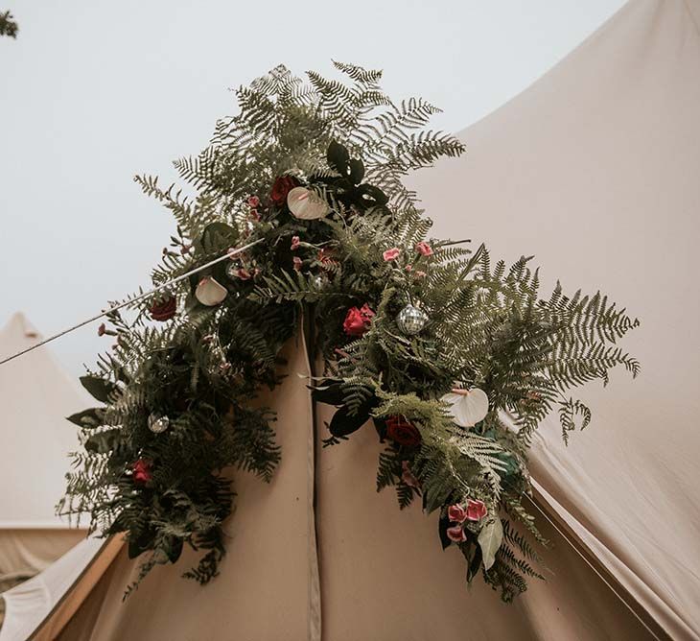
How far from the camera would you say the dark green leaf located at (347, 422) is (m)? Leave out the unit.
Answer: 1.66
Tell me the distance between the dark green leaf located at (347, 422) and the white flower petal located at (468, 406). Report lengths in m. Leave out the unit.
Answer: 0.28
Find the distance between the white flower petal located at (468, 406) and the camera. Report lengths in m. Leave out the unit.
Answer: 1.52
